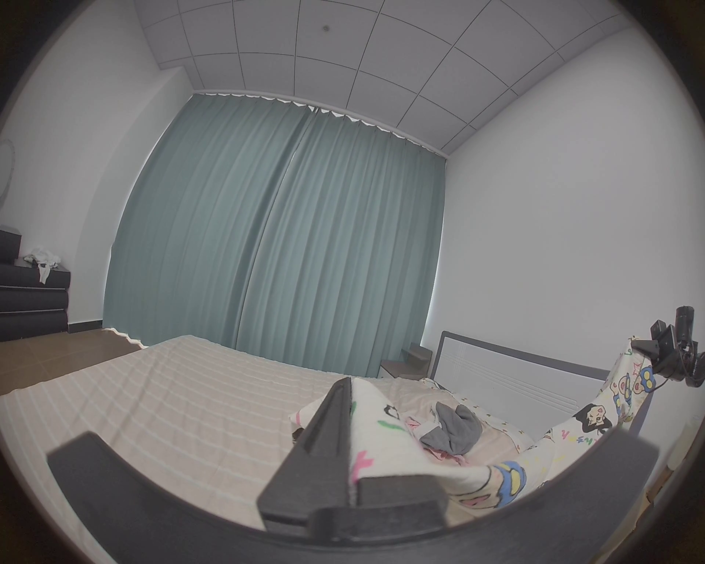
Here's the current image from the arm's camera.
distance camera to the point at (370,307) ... 1.70 m.
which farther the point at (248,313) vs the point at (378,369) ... The point at (378,369).
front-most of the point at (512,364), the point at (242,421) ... The point at (242,421).
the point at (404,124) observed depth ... 1.72 m.
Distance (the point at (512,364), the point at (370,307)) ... 1.17 m.
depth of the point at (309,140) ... 1.63 m.
